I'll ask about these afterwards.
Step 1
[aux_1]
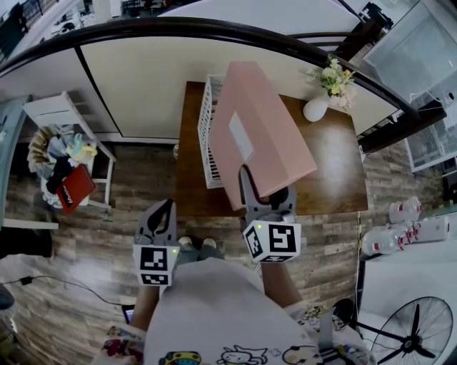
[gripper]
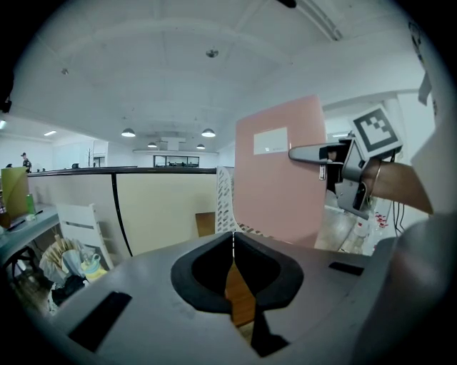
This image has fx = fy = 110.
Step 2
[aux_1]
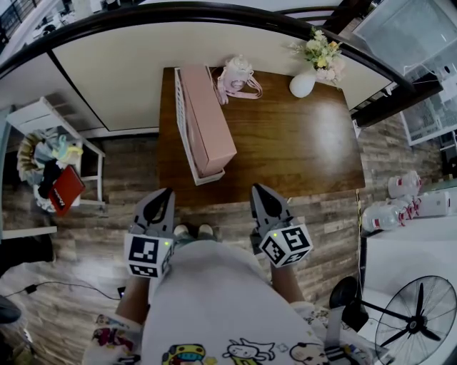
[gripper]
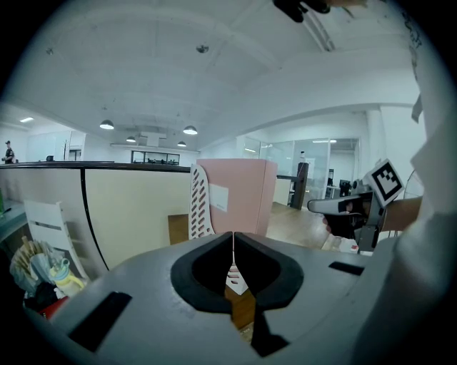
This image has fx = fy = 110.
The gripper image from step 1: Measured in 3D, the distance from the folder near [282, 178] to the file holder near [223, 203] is 22 cm.
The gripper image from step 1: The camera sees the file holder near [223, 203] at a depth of 37 cm.
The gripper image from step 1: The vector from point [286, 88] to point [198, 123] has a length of 361 cm.
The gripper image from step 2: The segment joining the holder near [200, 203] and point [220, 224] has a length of 9 cm.
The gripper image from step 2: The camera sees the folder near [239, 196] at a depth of 20 cm.
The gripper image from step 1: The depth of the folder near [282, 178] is 22 cm.
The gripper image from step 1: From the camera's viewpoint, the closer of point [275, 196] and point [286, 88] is point [275, 196].
